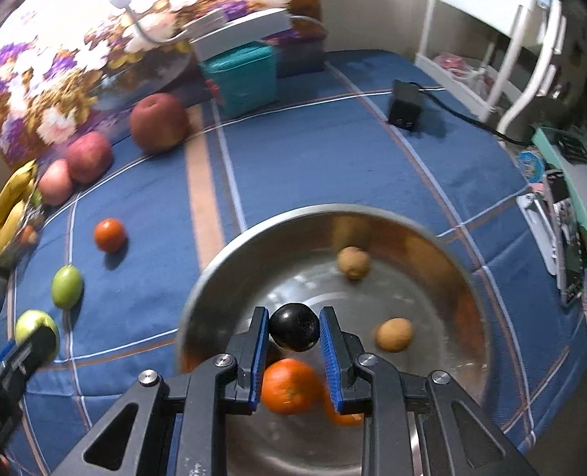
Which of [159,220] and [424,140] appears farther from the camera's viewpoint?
[424,140]

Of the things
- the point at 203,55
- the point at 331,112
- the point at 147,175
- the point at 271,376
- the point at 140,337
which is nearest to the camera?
the point at 271,376

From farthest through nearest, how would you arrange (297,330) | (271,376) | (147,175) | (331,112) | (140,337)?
1. (331,112)
2. (147,175)
3. (140,337)
4. (271,376)
5. (297,330)

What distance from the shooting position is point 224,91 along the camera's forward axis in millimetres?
246

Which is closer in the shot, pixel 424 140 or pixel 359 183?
pixel 359 183

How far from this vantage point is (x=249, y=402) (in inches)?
2.42

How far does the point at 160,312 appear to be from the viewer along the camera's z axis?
183 mm

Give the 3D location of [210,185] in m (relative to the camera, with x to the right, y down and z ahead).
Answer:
(-0.084, -0.054, 0.235)

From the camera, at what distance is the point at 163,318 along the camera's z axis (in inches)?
7.12

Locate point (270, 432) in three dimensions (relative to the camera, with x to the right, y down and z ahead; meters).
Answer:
(-0.017, 0.145, 0.140)

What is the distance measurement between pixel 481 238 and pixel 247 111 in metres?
0.308

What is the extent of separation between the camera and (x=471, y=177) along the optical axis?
0.228 metres

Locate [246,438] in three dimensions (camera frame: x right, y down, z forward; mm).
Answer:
(-35, 147, 135)

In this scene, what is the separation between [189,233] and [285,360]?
14.2 cm

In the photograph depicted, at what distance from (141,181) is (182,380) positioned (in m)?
0.258

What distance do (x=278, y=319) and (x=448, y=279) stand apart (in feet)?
0.449

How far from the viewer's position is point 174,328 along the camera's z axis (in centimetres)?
17.7

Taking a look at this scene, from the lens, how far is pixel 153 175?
0.817 ft

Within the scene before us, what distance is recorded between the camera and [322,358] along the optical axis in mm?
165

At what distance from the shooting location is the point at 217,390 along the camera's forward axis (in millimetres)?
62

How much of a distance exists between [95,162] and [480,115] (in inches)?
24.46

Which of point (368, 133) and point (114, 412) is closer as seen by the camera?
point (114, 412)

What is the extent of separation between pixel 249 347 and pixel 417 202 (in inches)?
8.01
